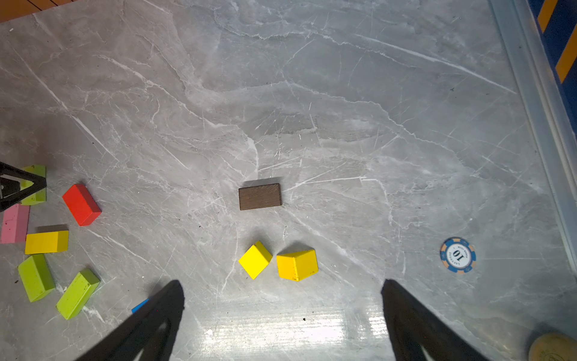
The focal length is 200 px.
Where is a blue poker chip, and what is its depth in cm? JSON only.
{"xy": [457, 254], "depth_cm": 25.6}
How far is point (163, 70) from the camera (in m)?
0.353
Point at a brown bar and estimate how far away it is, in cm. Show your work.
Pixel: (260, 196)
Opposite edges: (238, 198), (281, 193)
Span in pixels = sqrt((281 - 238)^2 + (198 - 193)^2) = 43 px
Physical span: about 6.2 cm
Distance = focal length * physical span / span in pixels = 200 * 6.2 / 43 = 28.8 cm
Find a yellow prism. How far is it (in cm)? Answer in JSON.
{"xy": [297, 265], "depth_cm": 25.7}
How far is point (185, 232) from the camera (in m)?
0.310
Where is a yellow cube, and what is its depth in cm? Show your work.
Pixel: (254, 259)
Opposite edges: (247, 251), (264, 268)
Span in pixels = sqrt((264 - 247)^2 + (268 - 251)^2) = 24 px
Physical span: about 3.1 cm
Distance = focal length * physical span / span in pixels = 200 * 3.1 / 24 = 25.8 cm
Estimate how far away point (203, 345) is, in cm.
28.5
